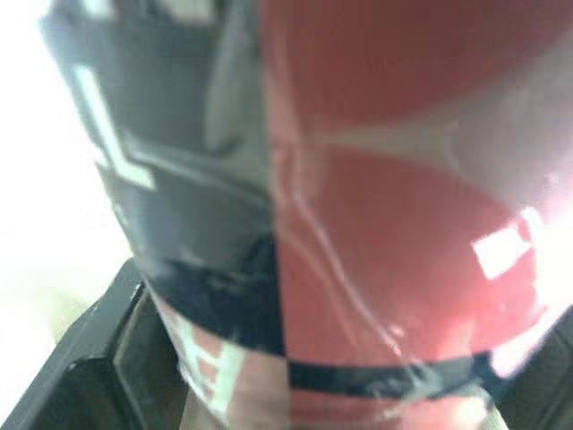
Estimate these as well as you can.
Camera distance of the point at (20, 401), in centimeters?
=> approx. 5.4 cm
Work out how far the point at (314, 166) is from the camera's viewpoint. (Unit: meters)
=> approx. 0.052 m
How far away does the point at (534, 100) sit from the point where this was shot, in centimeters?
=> approx. 5.2 cm
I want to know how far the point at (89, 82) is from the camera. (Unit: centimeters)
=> approx. 5.3 cm
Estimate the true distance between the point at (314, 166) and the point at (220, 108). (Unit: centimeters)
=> approx. 1.6 cm
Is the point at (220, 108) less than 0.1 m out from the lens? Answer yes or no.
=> yes
